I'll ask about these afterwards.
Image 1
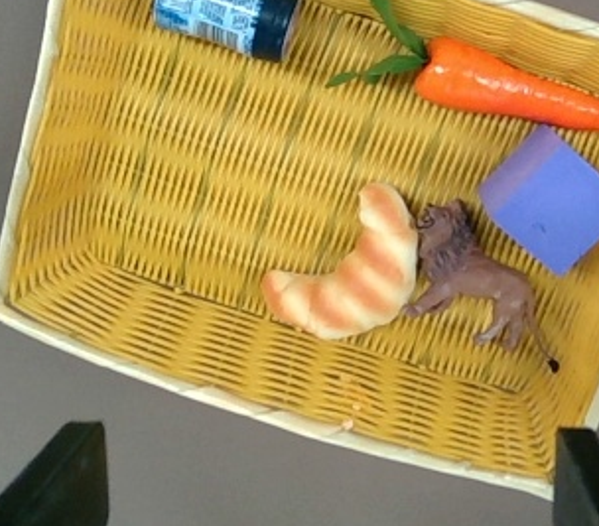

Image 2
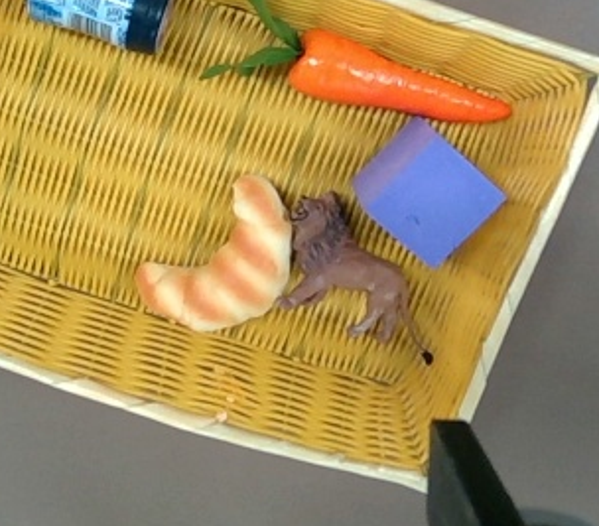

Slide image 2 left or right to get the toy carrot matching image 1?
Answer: Right.
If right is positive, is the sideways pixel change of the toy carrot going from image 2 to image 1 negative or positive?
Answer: Positive.
